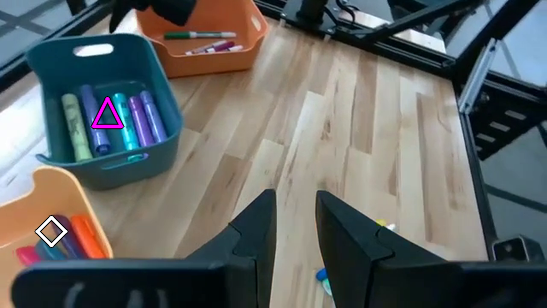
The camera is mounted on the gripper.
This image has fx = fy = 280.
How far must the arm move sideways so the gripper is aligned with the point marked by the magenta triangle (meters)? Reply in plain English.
Compared with the fingertips, the point marked by the magenta triangle sits off to the side by 0.251 metres to the left.
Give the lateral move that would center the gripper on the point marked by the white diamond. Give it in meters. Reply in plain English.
Seen from the wrist camera, the point marked by the white diamond is offset from the fingertips by 0.250 metres to the left.
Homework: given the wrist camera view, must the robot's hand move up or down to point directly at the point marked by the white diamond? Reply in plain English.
To aim directly at the point marked by the white diamond, the end effector must shift, in its own camera frame, down.
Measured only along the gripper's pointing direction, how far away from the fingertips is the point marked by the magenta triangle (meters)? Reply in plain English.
The forward offset of the point marked by the magenta triangle from the gripper's fingertips along the gripper's pointing direction is 0.293 metres.
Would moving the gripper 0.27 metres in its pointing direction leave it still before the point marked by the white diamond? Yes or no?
no
